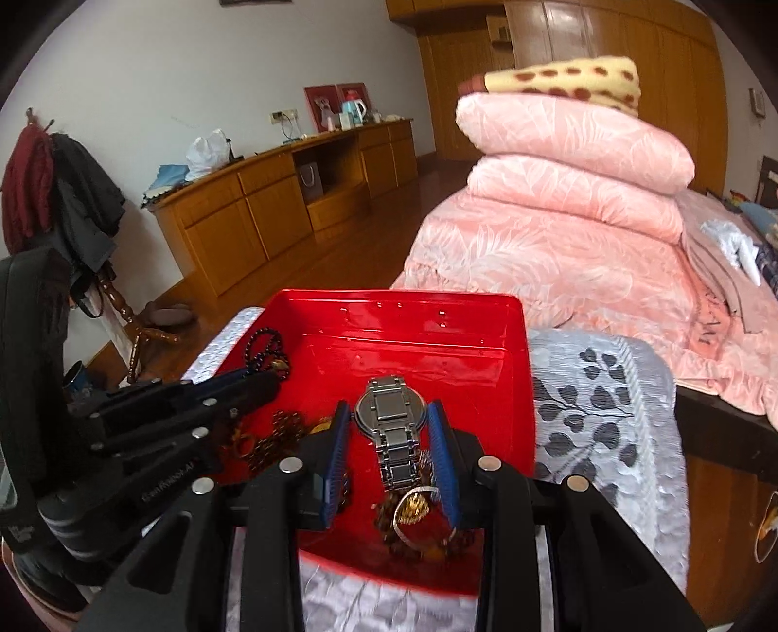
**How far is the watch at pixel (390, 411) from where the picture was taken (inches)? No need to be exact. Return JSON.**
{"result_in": 5}

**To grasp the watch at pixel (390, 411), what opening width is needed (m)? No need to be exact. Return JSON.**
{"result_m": 0.02}

